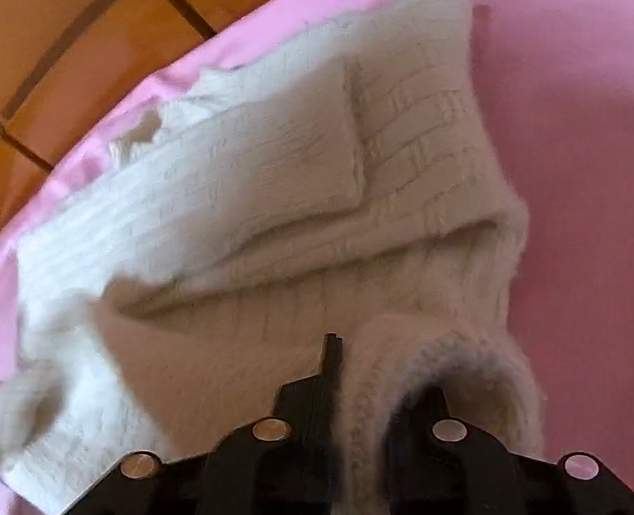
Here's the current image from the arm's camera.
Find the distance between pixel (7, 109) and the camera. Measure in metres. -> 0.493m, roughly.
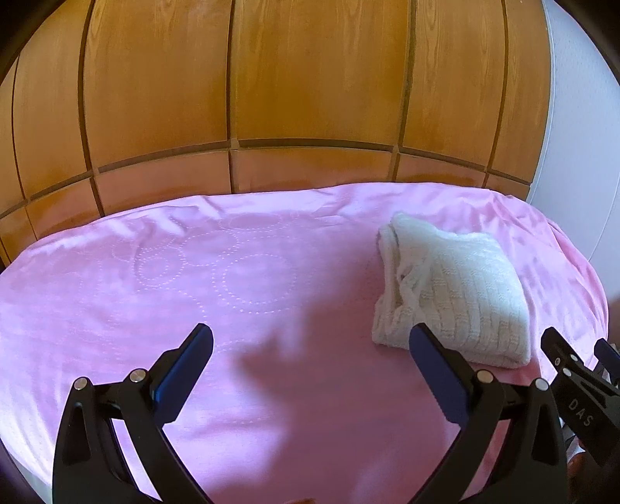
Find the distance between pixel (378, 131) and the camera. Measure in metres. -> 0.476m, roughly.
